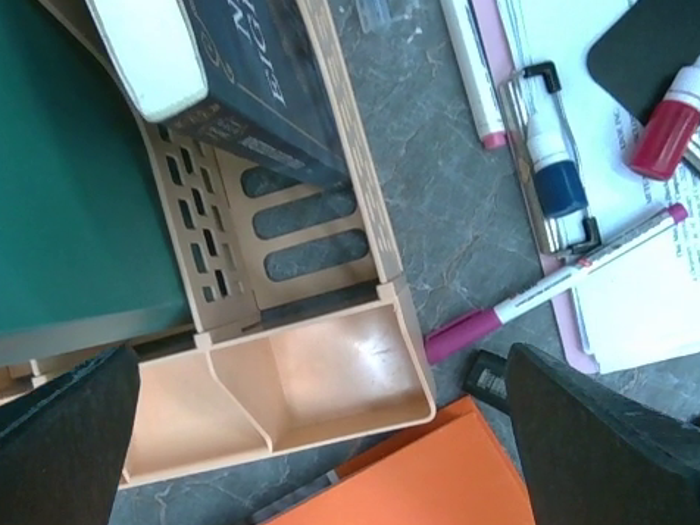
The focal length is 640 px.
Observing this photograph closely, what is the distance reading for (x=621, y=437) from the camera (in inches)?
3.58

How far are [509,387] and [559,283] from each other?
7.12 inches

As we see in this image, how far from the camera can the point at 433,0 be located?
335mm

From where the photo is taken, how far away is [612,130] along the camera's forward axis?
0.32m

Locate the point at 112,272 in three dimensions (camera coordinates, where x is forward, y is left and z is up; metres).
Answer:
(0.201, 0.076, -0.003)

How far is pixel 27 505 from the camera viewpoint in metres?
0.09

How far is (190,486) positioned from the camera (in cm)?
36.1

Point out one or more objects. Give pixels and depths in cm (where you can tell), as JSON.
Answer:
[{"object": "pink marker", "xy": [556, 284], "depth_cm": 31.4}, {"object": "dark book", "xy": [247, 41]}, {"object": "peach file organizer", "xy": [327, 381], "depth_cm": 34.5}, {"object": "red bottle", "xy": [674, 119], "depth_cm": 29.8}]

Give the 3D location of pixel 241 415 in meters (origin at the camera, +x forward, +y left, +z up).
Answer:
(0.329, 0.057, -0.080)

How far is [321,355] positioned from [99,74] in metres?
0.18

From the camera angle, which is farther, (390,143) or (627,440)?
(390,143)

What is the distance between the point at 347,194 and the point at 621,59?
150 mm

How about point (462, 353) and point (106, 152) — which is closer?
point (106, 152)

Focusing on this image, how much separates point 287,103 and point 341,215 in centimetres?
13.9

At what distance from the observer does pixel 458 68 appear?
334 millimetres

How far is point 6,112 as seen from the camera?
171 millimetres

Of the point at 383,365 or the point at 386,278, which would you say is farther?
the point at 383,365

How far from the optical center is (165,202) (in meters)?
0.27
